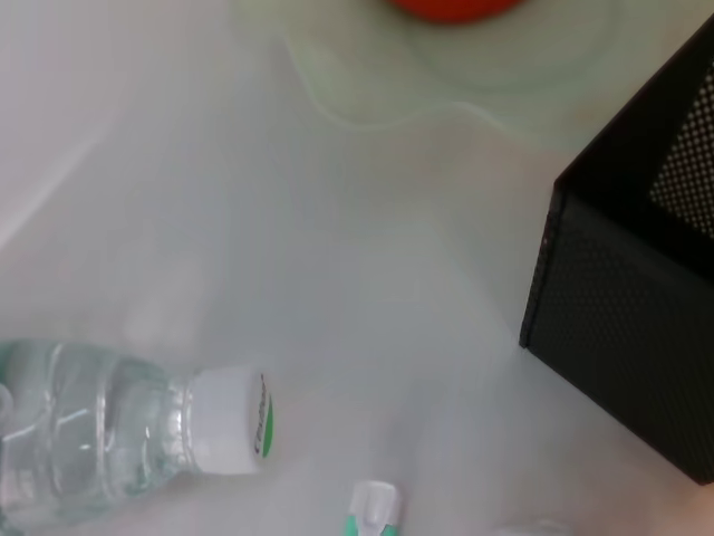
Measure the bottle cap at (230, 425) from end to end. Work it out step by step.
Actual size ≈ 3.6 cm
Edge pixels: (230, 367), (230, 474)
Size in pixels = 474 − 367 = 107 px
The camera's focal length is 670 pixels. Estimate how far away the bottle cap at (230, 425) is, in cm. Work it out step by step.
Depth = focal length × actual size / size in pixels = 670 × 3.6 / 107 = 22.5 cm
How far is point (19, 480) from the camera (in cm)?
23.5
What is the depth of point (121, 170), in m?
0.284
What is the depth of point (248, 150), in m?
0.280
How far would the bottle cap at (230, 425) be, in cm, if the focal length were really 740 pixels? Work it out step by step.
Depth = focal length × actual size / size in pixels = 740 × 3.6 / 107 = 24.9 cm
